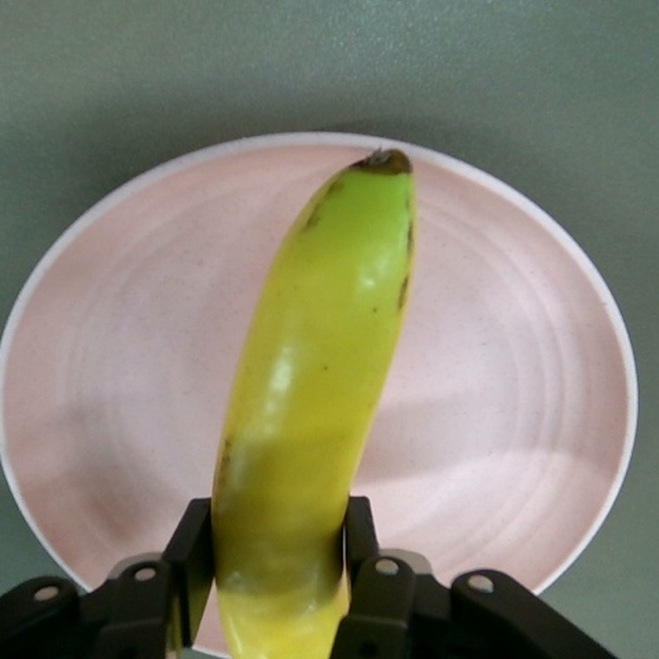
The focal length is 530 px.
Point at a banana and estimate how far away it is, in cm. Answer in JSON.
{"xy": [330, 309], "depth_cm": 11.5}
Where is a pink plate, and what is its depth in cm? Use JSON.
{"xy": [494, 463], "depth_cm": 19.1}
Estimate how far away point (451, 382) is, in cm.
18.0
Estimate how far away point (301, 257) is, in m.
0.12
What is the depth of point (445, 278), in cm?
16.4
